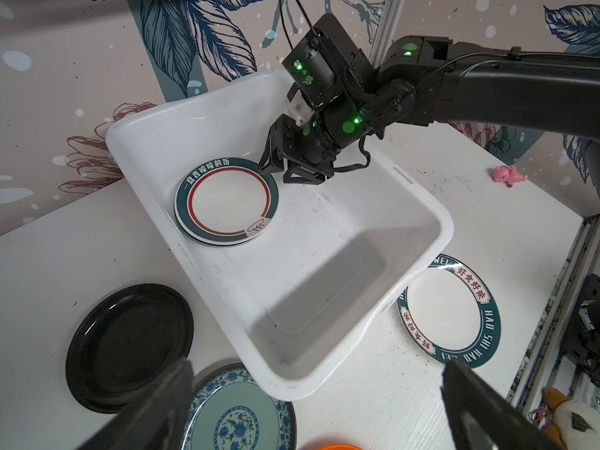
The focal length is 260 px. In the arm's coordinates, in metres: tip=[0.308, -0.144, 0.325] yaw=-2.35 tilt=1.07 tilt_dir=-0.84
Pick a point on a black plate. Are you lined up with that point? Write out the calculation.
Black plate: at (129, 347)
Spot straight below the gripper: (293, 395)
Gap right in the image ≈ -0.220 m
Gap up in the image ≈ 0.059 m
Image right, in the arm's axes = (cos(yaw), sin(yaw)) = (cos(-2.35), sin(-2.35)) = (-0.703, -0.711)
Image up, in the arm's axes = (-sin(yaw), cos(yaw)) = (0.711, -0.703)
Move = gap right × image right + gap up × image up = -0.220 × (-0.703, -0.711) + 0.059 × (0.711, -0.703) = (0.197, 0.115) m
Target = tip + move = (0.308, -0.144) + (0.197, 0.115) = (0.505, -0.029) m
Distance to move = √(0.197² + 0.115²) = 0.228 m
Lined up (within 0.02 m)? 0.228 ≥ 0.02, so no
